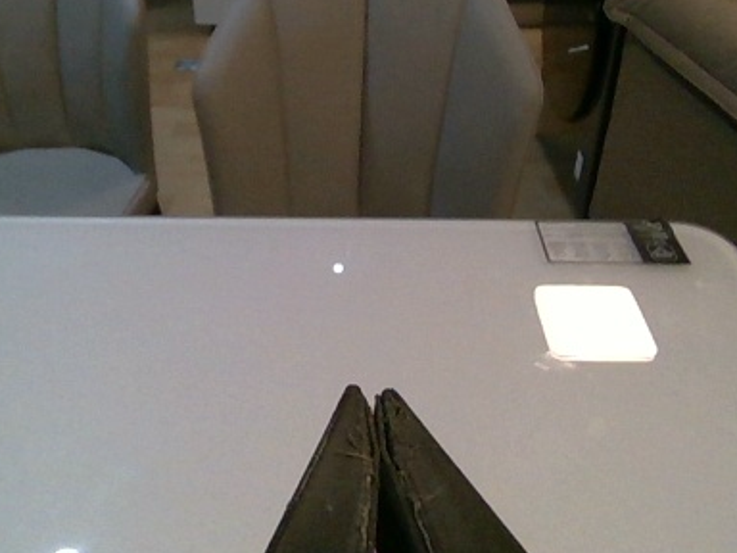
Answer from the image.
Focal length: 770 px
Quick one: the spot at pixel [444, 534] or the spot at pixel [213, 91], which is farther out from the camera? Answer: The spot at pixel [213, 91]
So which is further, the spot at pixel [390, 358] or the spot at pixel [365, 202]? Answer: The spot at pixel [365, 202]
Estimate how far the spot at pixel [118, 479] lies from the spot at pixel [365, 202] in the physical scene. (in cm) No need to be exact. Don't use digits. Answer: Sixty-four centimetres
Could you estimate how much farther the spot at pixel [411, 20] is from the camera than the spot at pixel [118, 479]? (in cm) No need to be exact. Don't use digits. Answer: Forty-seven centimetres
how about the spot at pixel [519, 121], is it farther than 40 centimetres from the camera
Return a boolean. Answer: True
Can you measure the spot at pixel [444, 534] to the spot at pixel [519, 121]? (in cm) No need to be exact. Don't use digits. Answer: Ninety-three centimetres
